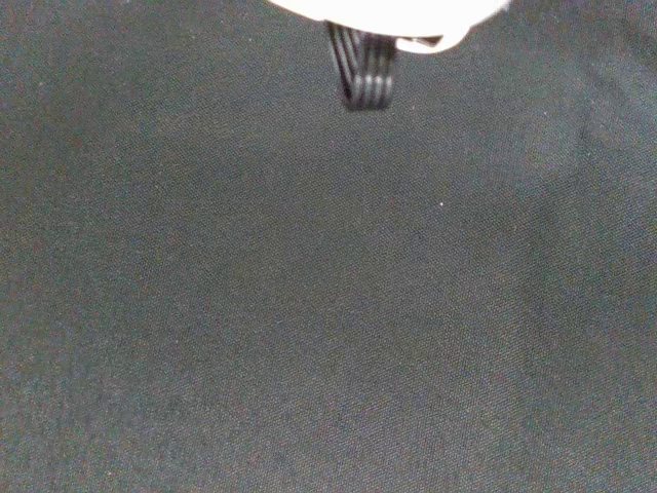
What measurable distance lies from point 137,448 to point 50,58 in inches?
4.86

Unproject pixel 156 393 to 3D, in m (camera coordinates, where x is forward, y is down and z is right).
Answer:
(0.189, 0.044, -0.052)

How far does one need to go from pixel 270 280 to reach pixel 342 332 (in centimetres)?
2.7

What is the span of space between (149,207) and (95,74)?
46 millimetres

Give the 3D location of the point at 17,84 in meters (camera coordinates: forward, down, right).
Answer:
(0.198, -0.051, -0.098)

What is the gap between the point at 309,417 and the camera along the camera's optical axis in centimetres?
18.9

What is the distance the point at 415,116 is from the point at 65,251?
0.380ft

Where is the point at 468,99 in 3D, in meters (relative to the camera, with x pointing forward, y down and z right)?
(0.200, -0.047, 0.043)

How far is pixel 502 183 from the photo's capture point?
0.197 m

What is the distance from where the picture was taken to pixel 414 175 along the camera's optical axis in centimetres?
19.7

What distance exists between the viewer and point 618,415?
191 millimetres

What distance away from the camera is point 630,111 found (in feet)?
0.657

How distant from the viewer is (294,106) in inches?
7.82

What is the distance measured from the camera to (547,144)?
0.652ft

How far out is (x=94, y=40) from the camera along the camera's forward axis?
19.9 cm

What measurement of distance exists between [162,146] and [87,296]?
5.1 cm

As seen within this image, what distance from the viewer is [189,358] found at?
19.0 centimetres

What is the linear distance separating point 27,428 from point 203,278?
6.7 cm
